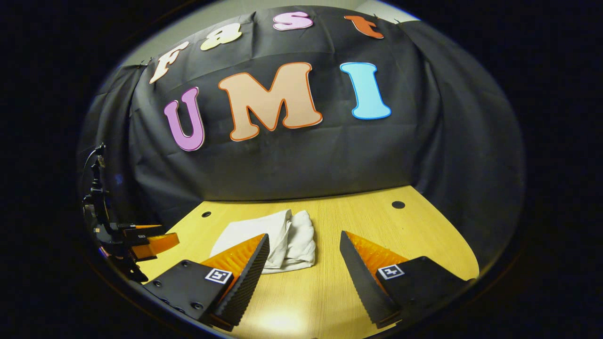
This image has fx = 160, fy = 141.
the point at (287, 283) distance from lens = 0.28 m
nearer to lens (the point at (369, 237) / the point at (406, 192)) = the point at (369, 237)
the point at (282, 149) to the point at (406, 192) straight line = 0.58 m
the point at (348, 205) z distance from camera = 0.57 m
